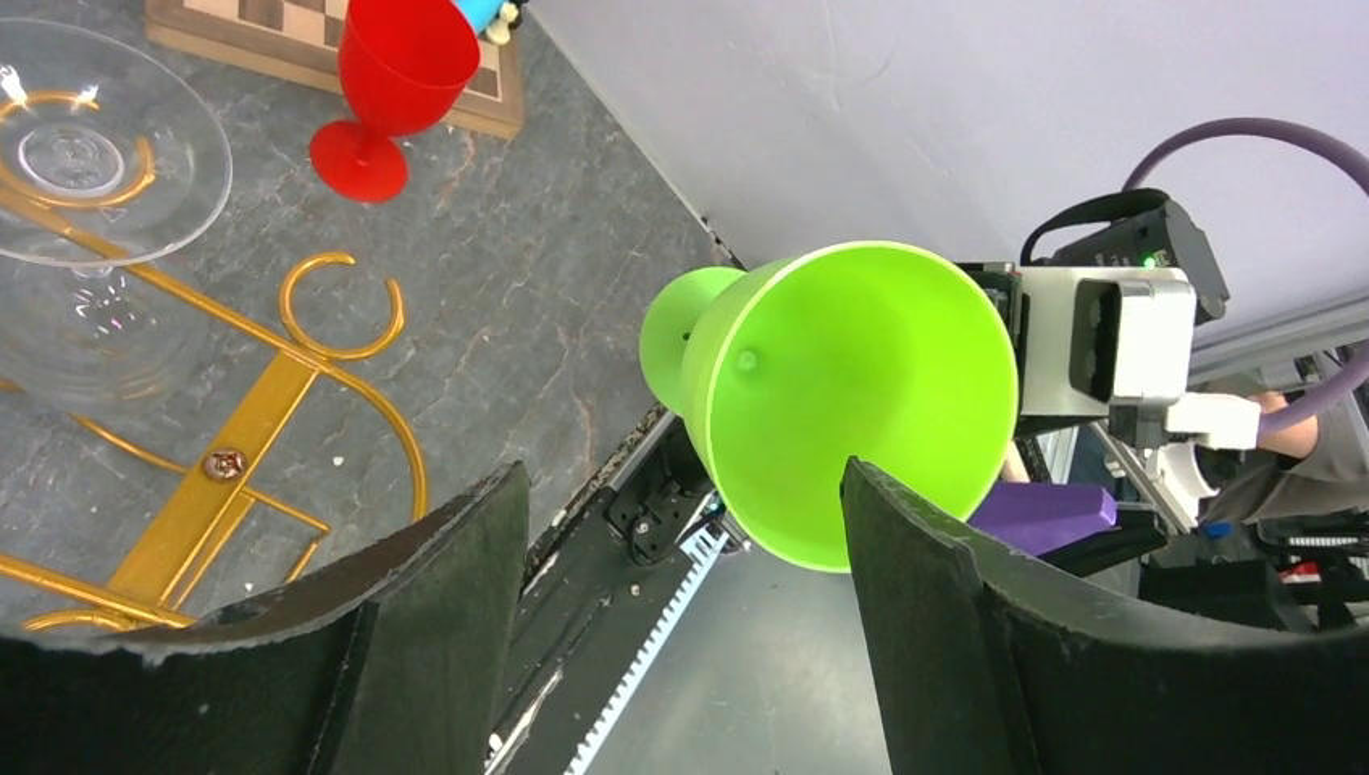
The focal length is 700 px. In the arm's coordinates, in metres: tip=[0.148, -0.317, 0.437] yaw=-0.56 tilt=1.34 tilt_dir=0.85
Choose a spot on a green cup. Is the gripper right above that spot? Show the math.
Green cup: pixel (828, 356)
Going straight down, the gripper lands at: (327, 624)
Offset right in the image ≈ 0.070 m
Offset up in the image ≈ 0.057 m
Image right, in the arm's axes = (cos(yaw), sin(yaw)) = (cos(-0.56), sin(-0.56)) = (0.847, -0.531)
Image up, in the arm's axes = (-sin(yaw), cos(yaw)) = (0.531, 0.847)
Move = offset right × image right + offset up × image up = 0.070 × (0.847, -0.531) + 0.057 × (0.531, 0.847) = (0.090, 0.011) m
Goal = tip + move = (0.148, -0.317) + (0.090, 0.011) = (0.238, -0.306) m
Length of the move = √(0.090² + 0.011²) = 0.091 m
Lined up (within 0.02 m)? 0.091 ≥ 0.02, so no
